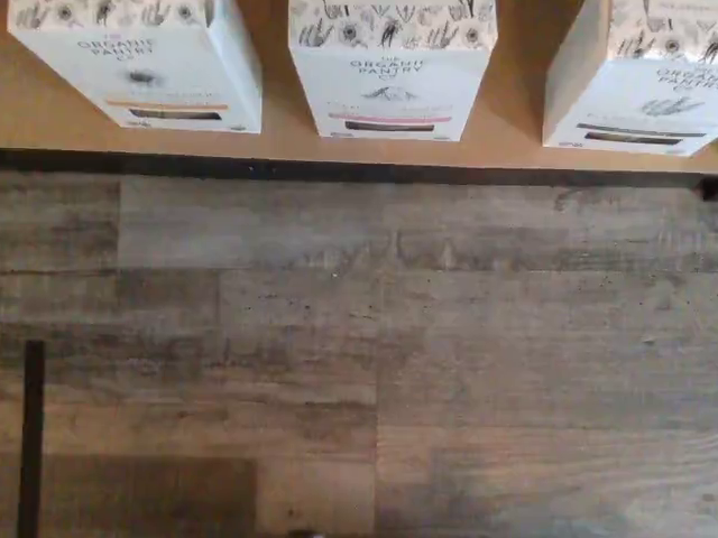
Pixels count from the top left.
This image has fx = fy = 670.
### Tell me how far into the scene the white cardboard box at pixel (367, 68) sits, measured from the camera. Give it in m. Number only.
0.420

